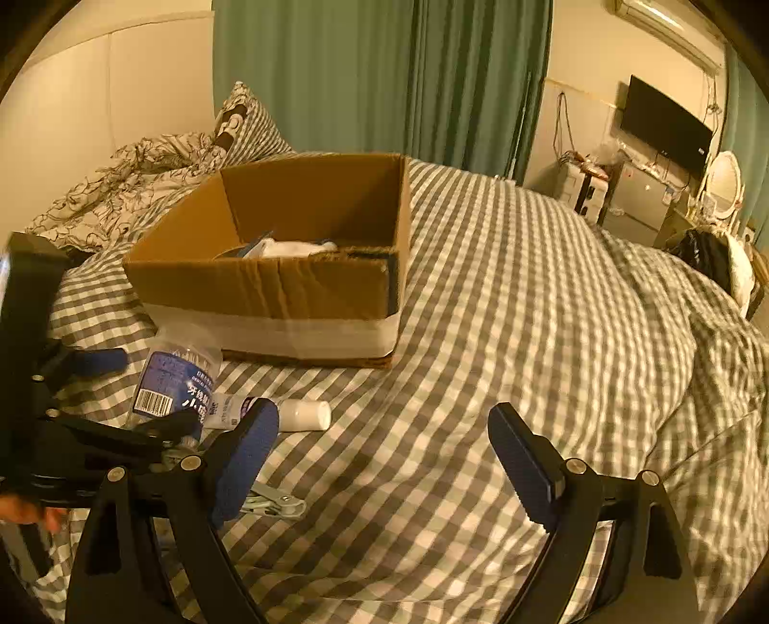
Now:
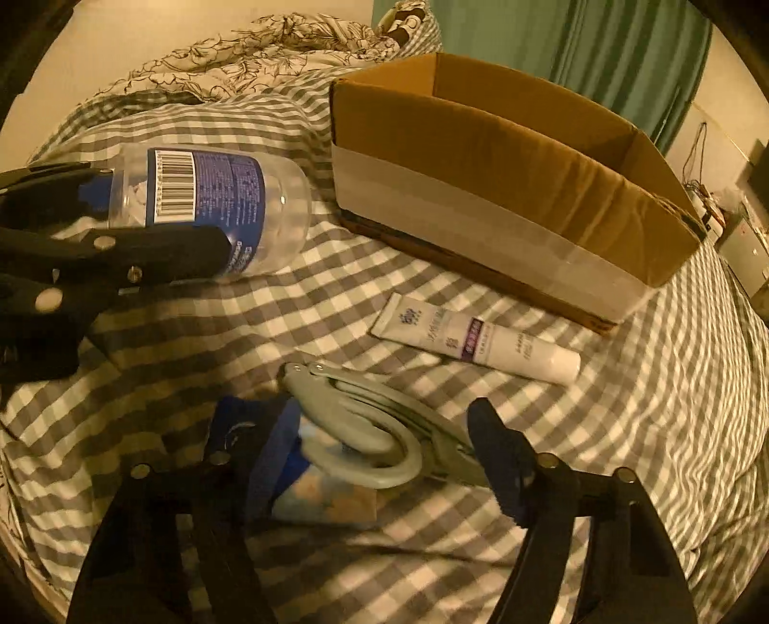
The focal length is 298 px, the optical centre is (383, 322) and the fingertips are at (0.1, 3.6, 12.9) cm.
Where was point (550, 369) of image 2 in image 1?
[297, 421]
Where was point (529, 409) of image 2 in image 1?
[292, 453]
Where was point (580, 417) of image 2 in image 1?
[339, 450]
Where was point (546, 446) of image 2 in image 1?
[309, 479]
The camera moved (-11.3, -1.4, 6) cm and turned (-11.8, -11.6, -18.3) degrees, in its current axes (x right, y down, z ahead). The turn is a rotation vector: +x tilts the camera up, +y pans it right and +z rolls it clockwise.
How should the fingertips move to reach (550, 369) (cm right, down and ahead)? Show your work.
In image 1: (297, 421)
Lens distortion: too large to triangulate
Depth by eye ≈ 13.5 cm
Right of the camera ≈ 8.6 cm
Down from the camera ≈ 2.4 cm
Offset = (right, down, depth) − fingertips = (8.6, 2.4, 13.5) − (0.1, 3.6, 12.9) = (8.5, -1.2, 0.6) cm
If I closed now, would that point be between the fingertips? no
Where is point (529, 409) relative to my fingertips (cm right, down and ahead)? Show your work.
In image 1: (292, 453)
Lens distortion: too large to triangulate
Depth by eye ≈ 13.3 cm
Right of the camera ≈ 7.4 cm
Down from the camera ≈ 4.4 cm
Offset = (right, down, depth) − fingertips = (7.4, 4.4, 13.3) − (0.1, 3.6, 12.9) = (7.3, 0.8, 0.4) cm
If I closed now, would that point be between the fingertips? no
